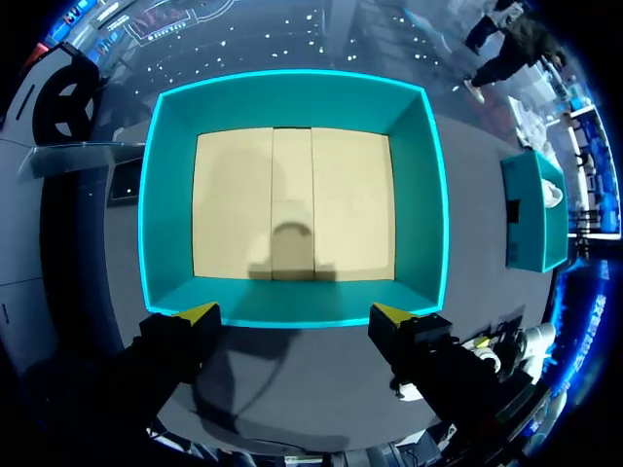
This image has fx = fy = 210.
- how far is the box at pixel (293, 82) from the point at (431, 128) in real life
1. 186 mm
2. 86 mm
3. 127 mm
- 1. 186 mm
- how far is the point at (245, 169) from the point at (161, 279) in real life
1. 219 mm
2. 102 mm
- 1. 219 mm
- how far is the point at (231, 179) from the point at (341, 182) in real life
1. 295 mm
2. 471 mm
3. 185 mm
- 3. 185 mm
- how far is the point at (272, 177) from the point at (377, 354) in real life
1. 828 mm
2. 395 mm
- 2. 395 mm
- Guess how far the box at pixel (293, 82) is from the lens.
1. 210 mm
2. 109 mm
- 1. 210 mm
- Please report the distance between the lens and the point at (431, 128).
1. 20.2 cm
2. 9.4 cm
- 1. 20.2 cm
